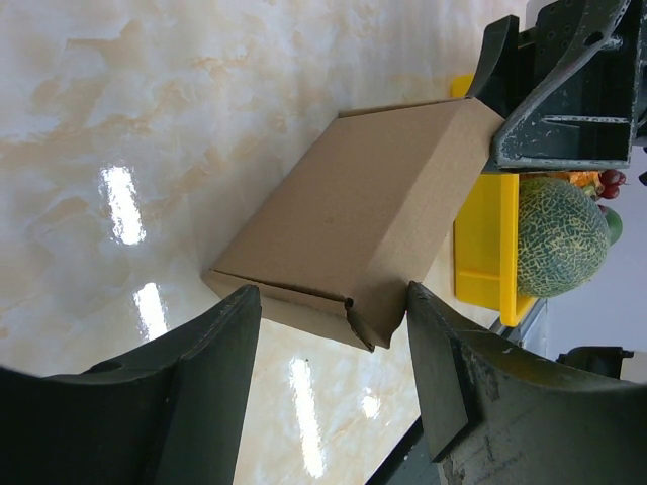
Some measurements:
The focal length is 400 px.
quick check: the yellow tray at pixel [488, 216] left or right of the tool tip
right
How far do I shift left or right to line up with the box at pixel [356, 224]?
right by 0.4 in
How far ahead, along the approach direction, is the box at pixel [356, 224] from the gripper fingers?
0.9 in
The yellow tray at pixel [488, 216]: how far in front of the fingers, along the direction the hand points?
6.7 in
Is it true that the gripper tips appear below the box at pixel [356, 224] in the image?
yes
